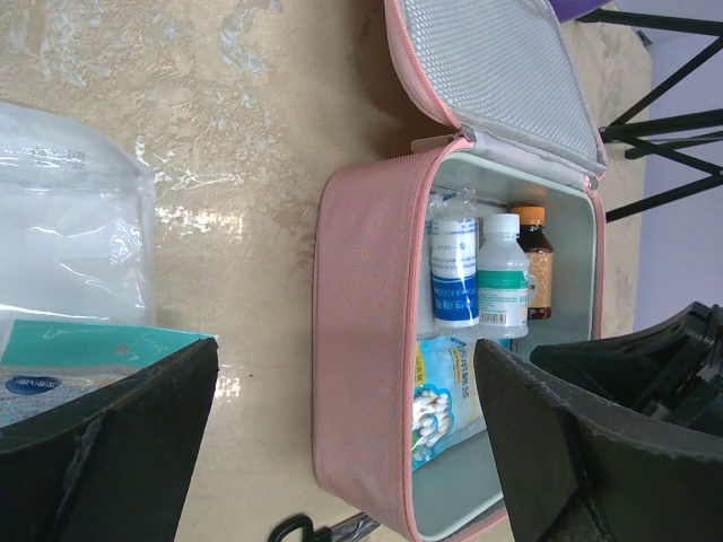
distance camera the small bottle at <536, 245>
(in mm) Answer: 386 mm
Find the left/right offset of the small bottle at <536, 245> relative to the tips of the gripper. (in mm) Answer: Right: 157 mm
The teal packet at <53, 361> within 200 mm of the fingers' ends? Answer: Yes
